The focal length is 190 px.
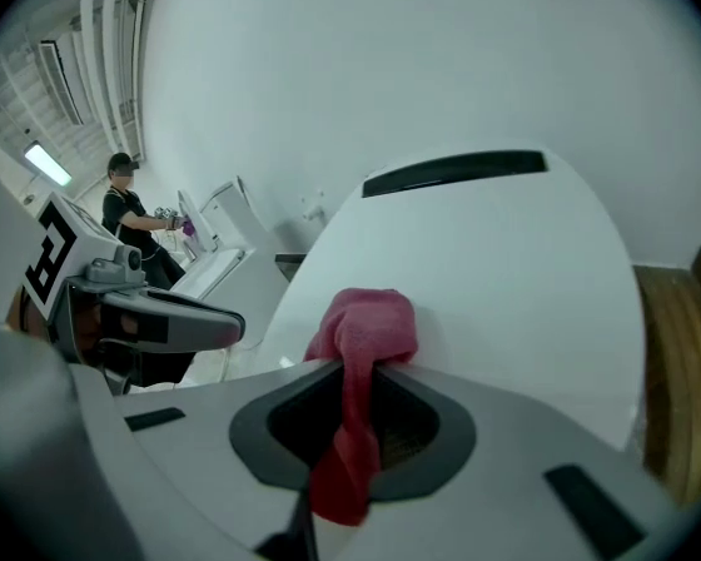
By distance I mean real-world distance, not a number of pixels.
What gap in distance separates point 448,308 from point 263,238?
0.927 meters

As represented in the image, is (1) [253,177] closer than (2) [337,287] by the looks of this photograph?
No

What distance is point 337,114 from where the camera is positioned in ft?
1.650

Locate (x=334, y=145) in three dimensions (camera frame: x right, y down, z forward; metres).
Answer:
(-0.061, -0.494, 0.600)

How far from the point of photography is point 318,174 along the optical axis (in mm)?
736

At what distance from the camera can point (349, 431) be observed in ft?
0.313

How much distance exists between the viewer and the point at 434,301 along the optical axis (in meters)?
0.145

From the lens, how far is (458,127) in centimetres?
36.2

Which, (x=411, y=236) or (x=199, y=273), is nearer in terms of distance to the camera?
(x=411, y=236)

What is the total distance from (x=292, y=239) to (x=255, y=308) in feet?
1.750

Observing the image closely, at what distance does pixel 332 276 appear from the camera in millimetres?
232

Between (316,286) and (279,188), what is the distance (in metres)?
0.917

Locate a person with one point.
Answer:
[128, 207]

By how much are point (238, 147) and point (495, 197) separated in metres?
1.233

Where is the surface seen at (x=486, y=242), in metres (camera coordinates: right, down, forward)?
(0.128, -0.035, 0.152)

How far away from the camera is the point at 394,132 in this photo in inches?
18.30

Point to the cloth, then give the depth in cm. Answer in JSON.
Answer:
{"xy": [364, 321], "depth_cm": 10.9}

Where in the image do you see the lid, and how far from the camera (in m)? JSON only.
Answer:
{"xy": [503, 266], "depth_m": 0.130}

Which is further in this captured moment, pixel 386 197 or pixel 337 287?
pixel 386 197

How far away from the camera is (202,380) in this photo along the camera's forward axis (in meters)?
0.926
